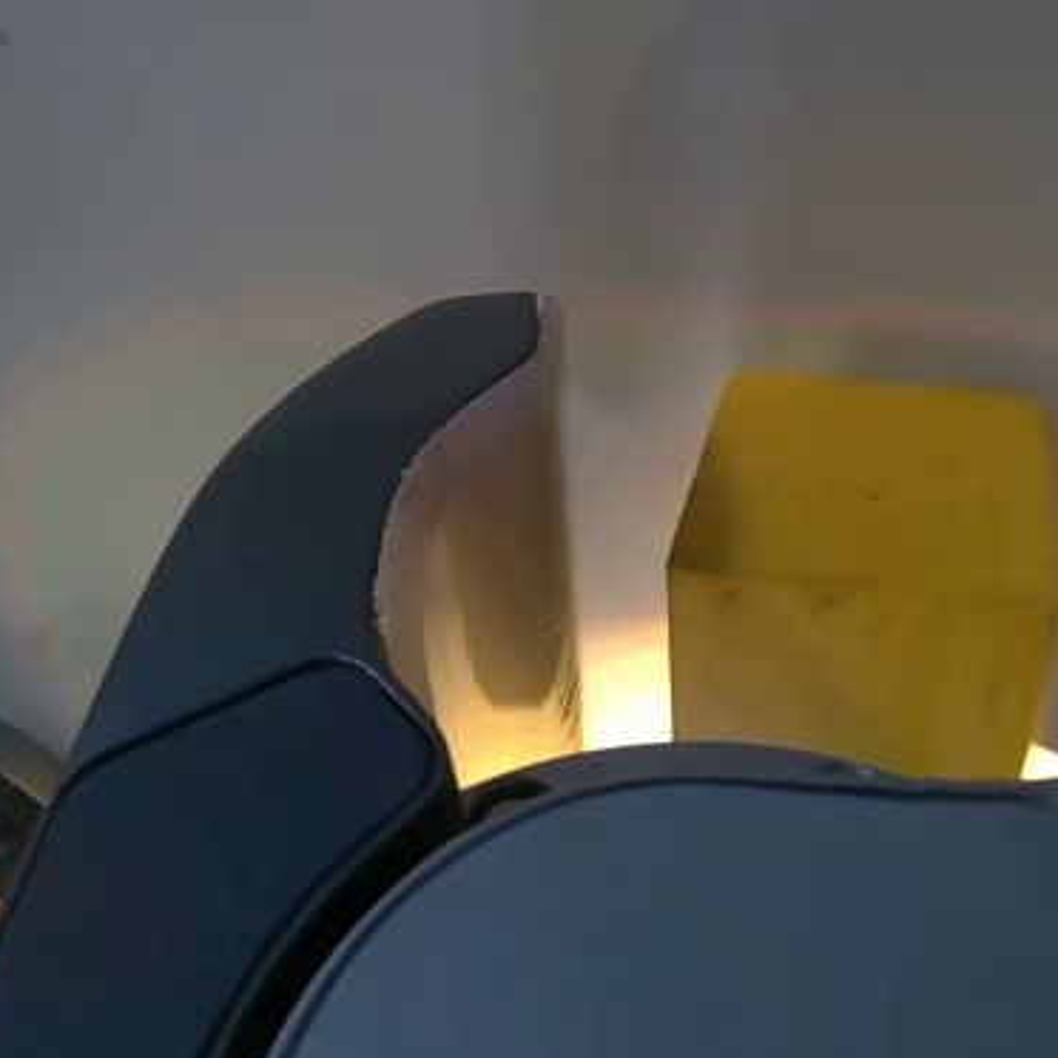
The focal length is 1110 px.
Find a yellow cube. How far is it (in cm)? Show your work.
Pixel: (866, 544)
Opposite edges: (672, 558), (1055, 592)
Apparent size = √((1055 − 672)² + (592 − 558)²) = 385 px
True size ≈ 3.8 cm
Distance = focal length × true size / apparent size = 1110 × 3.8 / 385 = 11.0 cm
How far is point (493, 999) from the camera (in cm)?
5.3
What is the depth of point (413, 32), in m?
0.14
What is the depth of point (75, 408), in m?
0.20
